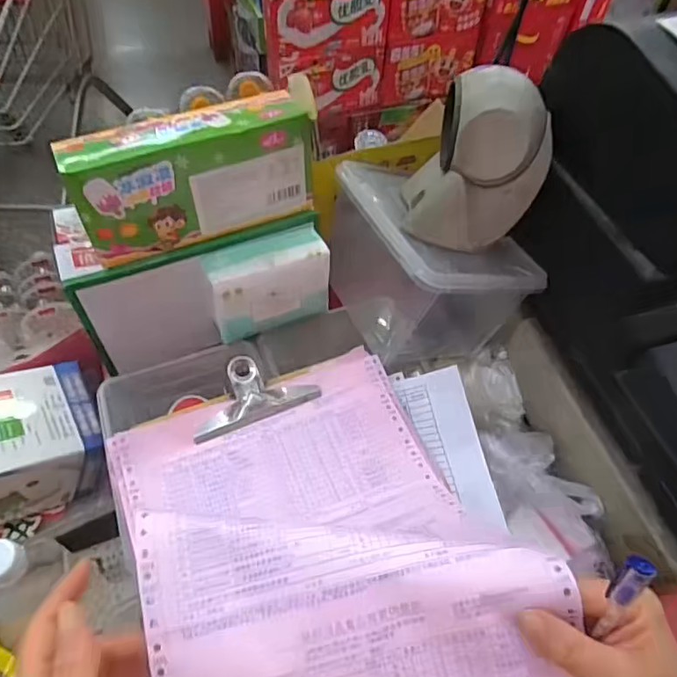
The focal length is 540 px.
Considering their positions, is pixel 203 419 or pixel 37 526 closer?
pixel 203 419

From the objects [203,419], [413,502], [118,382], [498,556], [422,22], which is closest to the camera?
[498,556]

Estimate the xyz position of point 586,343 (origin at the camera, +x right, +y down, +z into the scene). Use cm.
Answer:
(22.5, 0.4, 49.1)

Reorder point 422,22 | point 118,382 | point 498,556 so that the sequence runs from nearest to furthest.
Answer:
1. point 498,556
2. point 118,382
3. point 422,22

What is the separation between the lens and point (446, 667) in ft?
0.980

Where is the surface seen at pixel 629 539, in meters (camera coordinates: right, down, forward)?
(0.257, 0.177, 0.474)

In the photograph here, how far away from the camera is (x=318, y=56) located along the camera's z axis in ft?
5.339

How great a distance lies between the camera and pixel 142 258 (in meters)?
0.502

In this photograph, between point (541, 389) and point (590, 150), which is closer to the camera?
point (590, 150)

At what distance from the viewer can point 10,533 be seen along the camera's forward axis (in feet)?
1.839

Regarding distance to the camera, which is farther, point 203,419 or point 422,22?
point 422,22

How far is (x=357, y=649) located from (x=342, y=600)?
1.06 inches

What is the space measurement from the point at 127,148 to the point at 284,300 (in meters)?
0.193

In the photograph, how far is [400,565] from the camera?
0.307m

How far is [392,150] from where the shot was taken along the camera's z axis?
596 millimetres

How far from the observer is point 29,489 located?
514mm

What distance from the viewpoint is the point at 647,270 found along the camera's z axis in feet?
1.378

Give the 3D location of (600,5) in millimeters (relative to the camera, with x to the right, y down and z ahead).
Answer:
(842, -1067, 1750)

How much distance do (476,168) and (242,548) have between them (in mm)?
344

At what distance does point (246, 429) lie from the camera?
1.603ft

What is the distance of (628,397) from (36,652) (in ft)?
1.492

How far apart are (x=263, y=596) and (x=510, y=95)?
40.4 cm

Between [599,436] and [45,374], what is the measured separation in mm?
538
